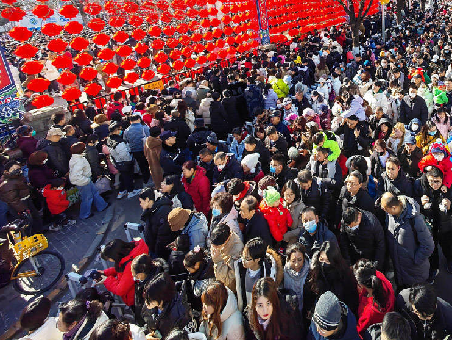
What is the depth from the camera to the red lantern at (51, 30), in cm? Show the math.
Edges: (41, 28), (62, 28)
Real size across the line of sight ≈ 41.7 cm
Apparent size = 62 - 41 = 21 px
Focal length ≈ 350 px
Depth = focal length × real size / apparent size = 350 × 41.7 / 21 = 695.0 cm
